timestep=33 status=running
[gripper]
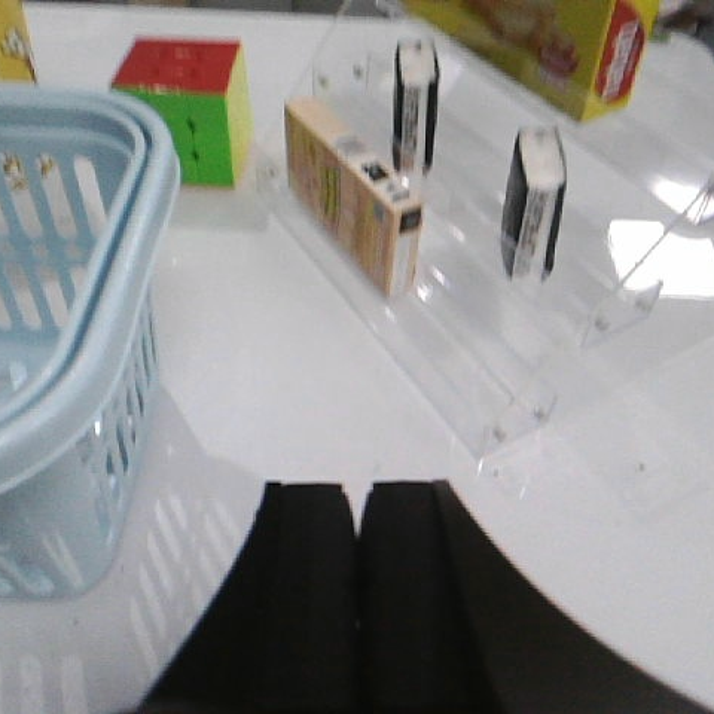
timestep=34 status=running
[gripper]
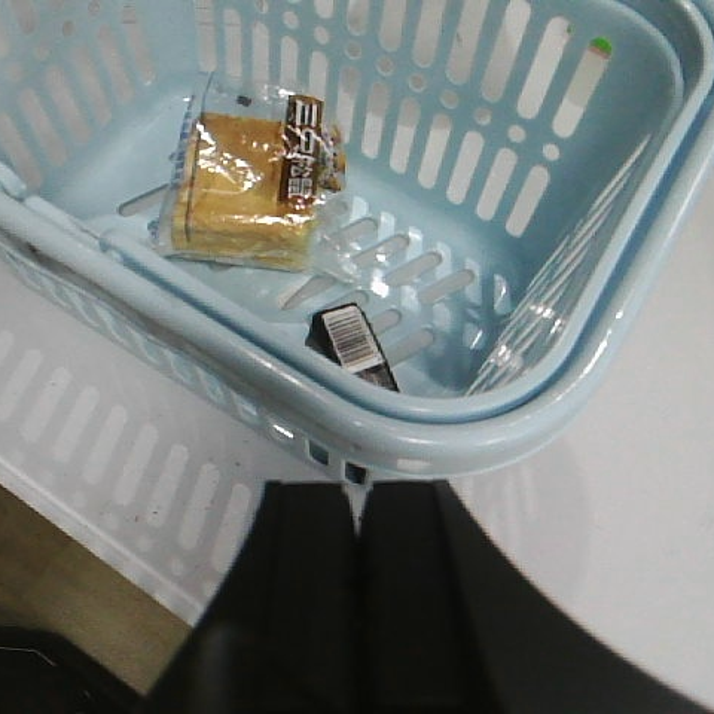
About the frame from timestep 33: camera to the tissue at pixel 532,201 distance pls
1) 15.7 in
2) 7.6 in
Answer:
1) 15.7 in
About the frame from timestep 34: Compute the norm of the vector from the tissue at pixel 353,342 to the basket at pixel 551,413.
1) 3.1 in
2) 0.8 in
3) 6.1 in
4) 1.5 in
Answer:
3) 6.1 in
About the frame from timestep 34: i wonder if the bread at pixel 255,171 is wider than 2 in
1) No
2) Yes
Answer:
2) Yes
